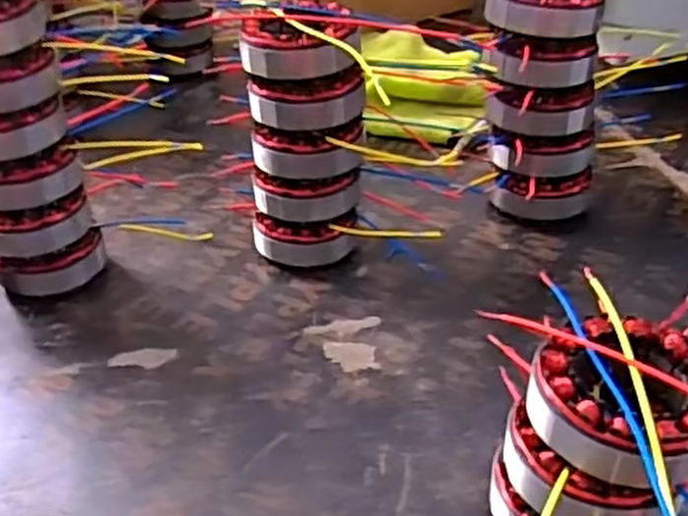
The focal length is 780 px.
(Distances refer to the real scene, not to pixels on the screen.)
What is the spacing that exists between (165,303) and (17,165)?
5.85 inches

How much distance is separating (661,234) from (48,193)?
0.488 metres

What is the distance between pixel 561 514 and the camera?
15.39 inches

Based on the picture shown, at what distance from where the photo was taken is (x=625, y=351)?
385mm

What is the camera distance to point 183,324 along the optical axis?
1.905 ft

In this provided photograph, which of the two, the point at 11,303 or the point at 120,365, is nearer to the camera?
the point at 120,365

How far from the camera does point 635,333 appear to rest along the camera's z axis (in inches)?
15.91

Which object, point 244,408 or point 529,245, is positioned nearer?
point 244,408

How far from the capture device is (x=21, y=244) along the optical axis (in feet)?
1.903

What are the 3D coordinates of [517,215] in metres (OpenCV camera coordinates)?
(0.150, -0.037, 0.686)

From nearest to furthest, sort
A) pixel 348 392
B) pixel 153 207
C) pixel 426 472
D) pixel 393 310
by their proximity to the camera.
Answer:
pixel 426 472 → pixel 348 392 → pixel 393 310 → pixel 153 207

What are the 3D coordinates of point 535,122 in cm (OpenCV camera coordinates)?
(15.2, -10.8, 62.9)

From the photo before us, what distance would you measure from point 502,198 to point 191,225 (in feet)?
0.893

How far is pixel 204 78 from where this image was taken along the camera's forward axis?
942 mm

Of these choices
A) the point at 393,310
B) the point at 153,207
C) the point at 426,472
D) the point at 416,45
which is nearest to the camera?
the point at 426,472

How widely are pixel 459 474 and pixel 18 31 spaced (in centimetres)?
40.3

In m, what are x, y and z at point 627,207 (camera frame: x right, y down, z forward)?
(0.245, -0.044, 0.688)

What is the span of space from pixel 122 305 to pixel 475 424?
28.3 cm

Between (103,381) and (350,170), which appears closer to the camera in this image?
(103,381)

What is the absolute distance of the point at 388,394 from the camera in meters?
0.524

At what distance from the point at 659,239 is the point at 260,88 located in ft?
1.142

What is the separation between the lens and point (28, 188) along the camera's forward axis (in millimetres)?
555

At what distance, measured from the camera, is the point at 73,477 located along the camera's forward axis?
1.530 ft
